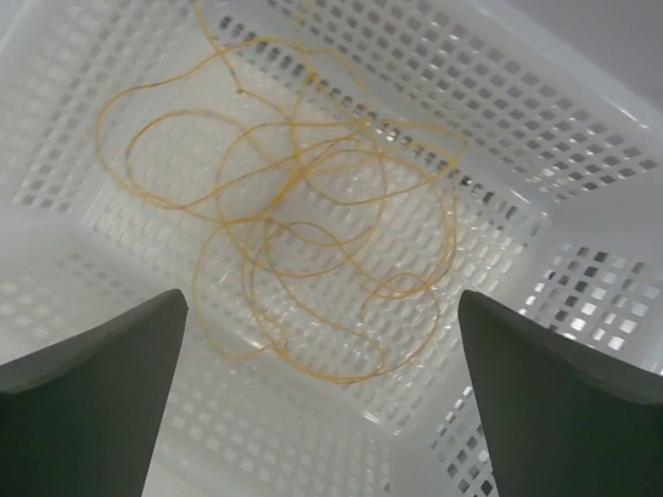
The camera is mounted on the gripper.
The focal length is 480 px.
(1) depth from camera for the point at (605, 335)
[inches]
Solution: 9.8 inches
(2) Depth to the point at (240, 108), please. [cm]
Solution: 31.1 centimeters
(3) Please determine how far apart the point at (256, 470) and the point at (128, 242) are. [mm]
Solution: 171 millimeters
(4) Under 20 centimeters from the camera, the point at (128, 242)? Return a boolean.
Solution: false
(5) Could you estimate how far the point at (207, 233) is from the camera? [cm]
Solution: 31.6 centimeters
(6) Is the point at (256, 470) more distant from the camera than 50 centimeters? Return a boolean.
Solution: false
